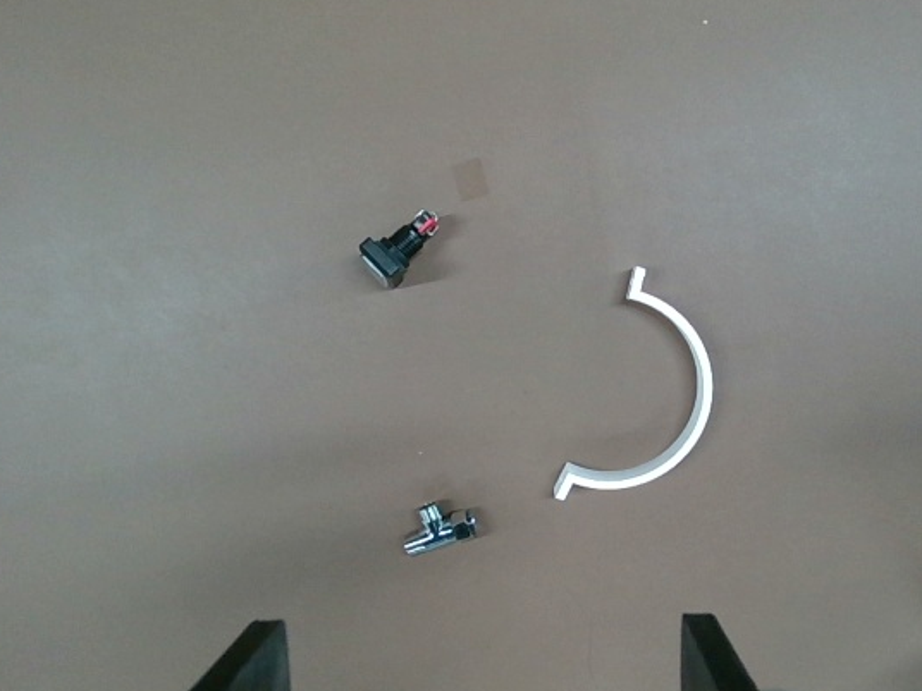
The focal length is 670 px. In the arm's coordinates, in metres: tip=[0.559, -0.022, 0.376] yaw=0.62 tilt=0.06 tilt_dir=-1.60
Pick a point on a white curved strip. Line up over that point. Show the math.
White curved strip: at (602, 480)
Where the gripper would land: (534, 394)
Gap right in the image ≈ 0.054 m
Gap up in the image ≈ -0.068 m
Image right, in the arm's axes = (cos(yaw), sin(yaw)) = (cos(0.62), sin(0.62)) = (0.814, 0.581)
Image up, in the arm's axes = (-sin(yaw), cos(yaw)) = (-0.581, 0.814)
Move = gap right × image right + gap up × image up = 0.054 × (0.814, 0.581) + (-0.068) × (-0.581, 0.814) = (0.083, -0.024) m
Goal = tip + move = (0.559, -0.022) + (0.083, -0.024) = (0.642, -0.046) m
Distance to move = √(0.083² + (-0.024)²) = 0.086 m
Lined up before moving (within 0.02 m)? 0.086 ≥ 0.02, so no
